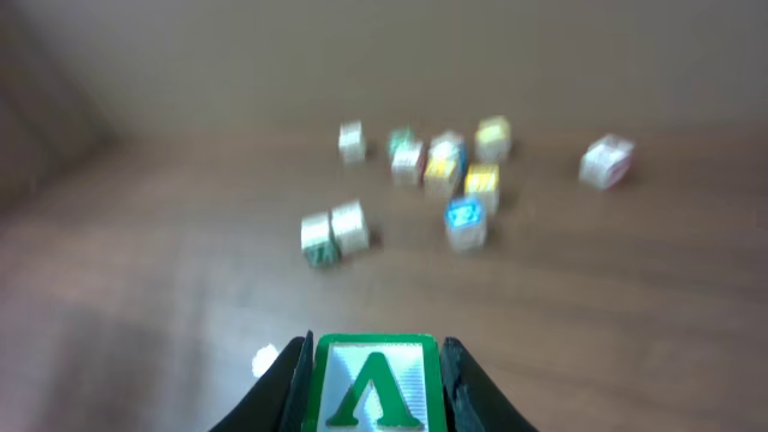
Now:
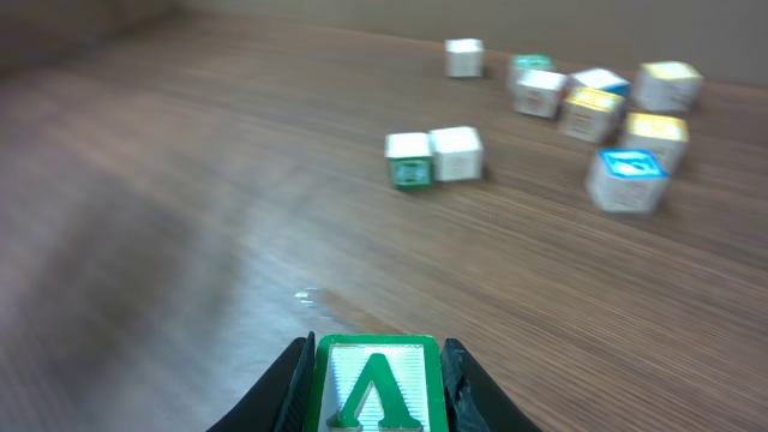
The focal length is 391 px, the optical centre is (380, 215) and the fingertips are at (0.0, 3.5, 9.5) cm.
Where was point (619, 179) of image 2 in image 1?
[454, 230]
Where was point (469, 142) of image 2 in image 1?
[358, 216]
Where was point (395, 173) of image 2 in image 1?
[308, 257]
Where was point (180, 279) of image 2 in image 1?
[161, 382]
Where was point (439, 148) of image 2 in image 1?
[338, 226]
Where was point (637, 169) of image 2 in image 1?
[465, 220]
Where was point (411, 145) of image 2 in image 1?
[318, 228]
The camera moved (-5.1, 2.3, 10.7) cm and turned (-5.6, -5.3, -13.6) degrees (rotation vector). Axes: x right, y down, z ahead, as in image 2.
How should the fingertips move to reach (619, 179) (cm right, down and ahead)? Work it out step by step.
Same point in image 1: (454, 230)
Lens distortion: small
Corrected for the turn = (454, 230) rotated by (5.6, 5.3, 13.6) degrees = (491, 214)
Shift in x = 491 - 619 = -128 px
Pixels from centre = 491 - 380 = 111 px
Depth = (focal length * move right - pixels from centre * move ahead) / shift = (391 * (-5.1) - 111 * 10.7) / (-128) = (-1994.1 - 1187.7) / (-128) = -3181.8 / (-128) = 24.9 cm
Right of the camera ≈ 15.5 cm
Down from the camera ≈ -2.3 cm
From the fingertips = (right, down, depth) - fingertips = (15.5, -2.3, 24.9) - (0.0, 3.5, 9.5) = (15.5, -5.8, 15.4) cm
Between the fingers? no
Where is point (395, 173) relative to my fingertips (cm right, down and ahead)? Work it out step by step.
Same point in image 1: (308, 257)
Lens distortion: small
Corrected for the turn = (308, 257) rotated by (5.6, 5.3, 13.6) degrees = (342, 205)
Shift in x = 342 - 395 = -53 px
Pixels from centre = 342 - 380 = -38 px
Depth = (focal length * move right - pixels from centre * move ahead) / shift = (391 * (-5.1) - (-38) * 10.7) / (-53) = (-1994.1 - (-406.6)) / (-53) = -1587.5 / (-53) = 30.0 cm
Right of the camera = (x - centre x) * depth / focal length = (395 - 380) * 30.0 / 391 = 1.2 cm
Down from the camera = (y - centre y) * depth / focal length = (173 - 215) * 30.0 / 391 = -3.2 cm
From the fingertips = (right, down, depth) - fingertips = (1.2, -3.2, 30.0) - (0.0, 3.5, 9.5) = (1.2, -6.7, 20.5) cm
Between the fingers? no
